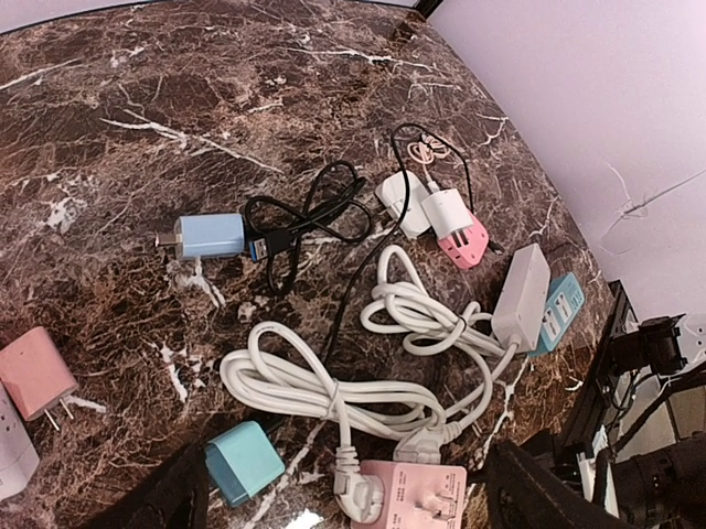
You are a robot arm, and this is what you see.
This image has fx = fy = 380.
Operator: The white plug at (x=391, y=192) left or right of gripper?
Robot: right
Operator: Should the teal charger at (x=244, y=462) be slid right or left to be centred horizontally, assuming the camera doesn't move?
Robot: right
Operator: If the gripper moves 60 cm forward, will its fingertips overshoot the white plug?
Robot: yes
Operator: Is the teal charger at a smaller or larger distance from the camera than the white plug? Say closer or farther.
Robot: closer
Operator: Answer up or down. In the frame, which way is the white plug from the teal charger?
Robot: up
